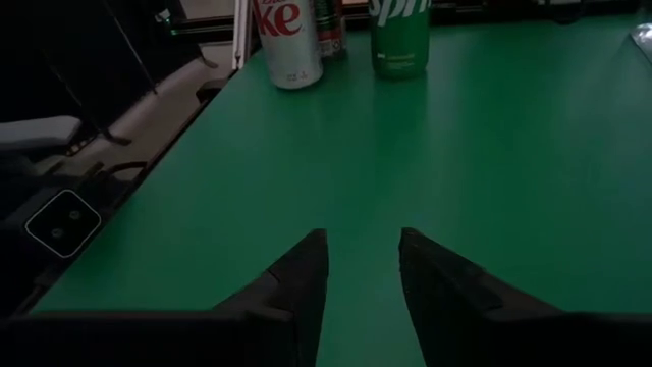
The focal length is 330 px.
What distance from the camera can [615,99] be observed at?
0.989 ft

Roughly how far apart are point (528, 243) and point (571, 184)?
6.8cm

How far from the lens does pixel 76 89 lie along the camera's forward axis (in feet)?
6.268

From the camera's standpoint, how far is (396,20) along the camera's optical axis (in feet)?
1.109

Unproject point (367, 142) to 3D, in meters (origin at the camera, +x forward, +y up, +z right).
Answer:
(0.316, 0.041, 0.037)

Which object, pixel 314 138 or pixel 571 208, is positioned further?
pixel 314 138

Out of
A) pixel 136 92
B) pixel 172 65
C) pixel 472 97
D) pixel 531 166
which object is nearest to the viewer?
pixel 531 166

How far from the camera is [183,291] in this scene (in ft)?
0.761

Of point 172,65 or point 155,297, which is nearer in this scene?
point 155,297

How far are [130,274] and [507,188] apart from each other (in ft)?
0.970

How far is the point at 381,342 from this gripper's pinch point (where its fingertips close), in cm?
10.8

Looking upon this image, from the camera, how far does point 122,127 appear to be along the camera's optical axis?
6.976 feet

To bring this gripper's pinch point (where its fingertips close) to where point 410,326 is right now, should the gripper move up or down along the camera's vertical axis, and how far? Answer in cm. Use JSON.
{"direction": "down", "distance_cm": 6.4}

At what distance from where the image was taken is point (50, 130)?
80.1 centimetres

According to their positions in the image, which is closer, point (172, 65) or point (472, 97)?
point (472, 97)

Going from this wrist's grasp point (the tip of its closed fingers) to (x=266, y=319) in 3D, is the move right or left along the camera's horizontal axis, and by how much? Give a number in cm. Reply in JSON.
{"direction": "left", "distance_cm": 1.9}

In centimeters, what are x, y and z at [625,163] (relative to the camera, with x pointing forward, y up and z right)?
(24.8, 1.6, 22.6)

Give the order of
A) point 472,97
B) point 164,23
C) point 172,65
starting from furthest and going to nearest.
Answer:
point 172,65
point 164,23
point 472,97

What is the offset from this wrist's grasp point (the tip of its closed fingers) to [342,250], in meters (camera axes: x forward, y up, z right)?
(0.126, -0.028, 0.000)

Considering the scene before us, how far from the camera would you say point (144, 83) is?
2.358m

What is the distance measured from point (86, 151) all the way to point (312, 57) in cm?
218.4

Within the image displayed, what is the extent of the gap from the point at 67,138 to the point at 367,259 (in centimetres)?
87.0

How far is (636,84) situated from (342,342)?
1.191ft

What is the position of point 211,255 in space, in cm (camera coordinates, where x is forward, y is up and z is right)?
(25.0, -5.4, -8.9)

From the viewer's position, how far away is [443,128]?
12.24 inches

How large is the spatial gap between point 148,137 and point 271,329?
2.257 metres

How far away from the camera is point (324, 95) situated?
1.276 ft
